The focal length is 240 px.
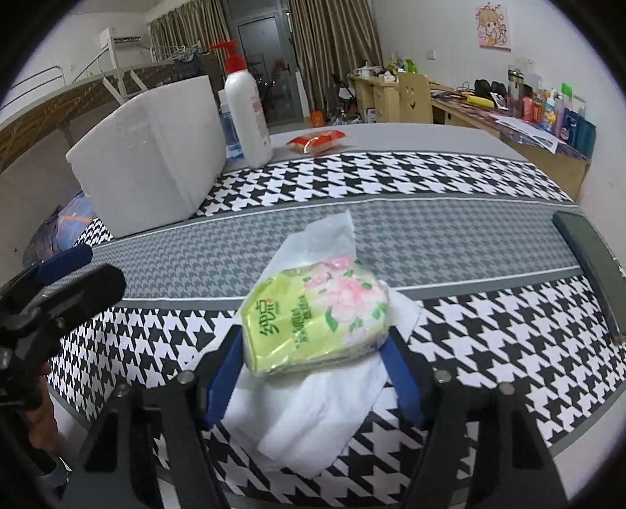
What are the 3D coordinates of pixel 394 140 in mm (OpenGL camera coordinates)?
(129, 200, -327)

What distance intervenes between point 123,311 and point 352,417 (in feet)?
0.696

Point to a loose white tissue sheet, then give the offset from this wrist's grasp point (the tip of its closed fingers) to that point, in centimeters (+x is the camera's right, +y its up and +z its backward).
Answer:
(313,411), offset (-0.1, -3.1, 3.2)

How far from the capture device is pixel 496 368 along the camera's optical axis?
96mm

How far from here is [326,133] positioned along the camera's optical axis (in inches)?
11.80

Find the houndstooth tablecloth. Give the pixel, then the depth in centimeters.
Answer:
(489, 333), 11.2 centimeters

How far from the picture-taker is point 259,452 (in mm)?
90

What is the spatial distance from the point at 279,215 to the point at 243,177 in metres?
0.126

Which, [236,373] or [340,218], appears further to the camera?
[340,218]

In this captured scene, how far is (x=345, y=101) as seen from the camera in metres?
2.446

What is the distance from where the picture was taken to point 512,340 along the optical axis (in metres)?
0.104

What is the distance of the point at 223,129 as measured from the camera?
324 millimetres

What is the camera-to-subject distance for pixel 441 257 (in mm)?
158

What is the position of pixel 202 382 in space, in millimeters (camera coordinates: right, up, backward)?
(-39, -40, -70)

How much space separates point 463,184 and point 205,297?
11.03 inches

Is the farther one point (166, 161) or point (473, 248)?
point (166, 161)

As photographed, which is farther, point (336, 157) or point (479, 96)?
point (479, 96)

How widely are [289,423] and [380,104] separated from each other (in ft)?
6.503

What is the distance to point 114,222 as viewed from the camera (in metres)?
0.246
